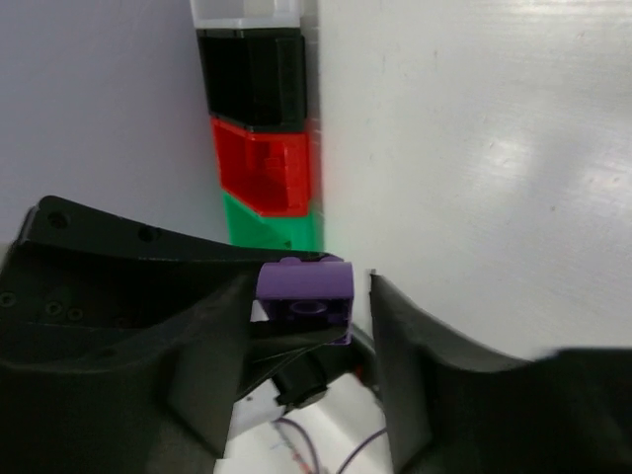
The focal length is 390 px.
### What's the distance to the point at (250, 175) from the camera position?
66.3 cm

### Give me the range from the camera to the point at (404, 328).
9.1 cm

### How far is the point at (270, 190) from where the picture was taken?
61.7 cm

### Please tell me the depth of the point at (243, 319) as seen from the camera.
12.7 cm

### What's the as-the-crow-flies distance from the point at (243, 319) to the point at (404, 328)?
5.9 cm

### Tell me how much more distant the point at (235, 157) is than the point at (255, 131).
13.8 cm

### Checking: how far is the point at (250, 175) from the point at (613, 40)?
52.4 cm

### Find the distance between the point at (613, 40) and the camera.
23.7 cm

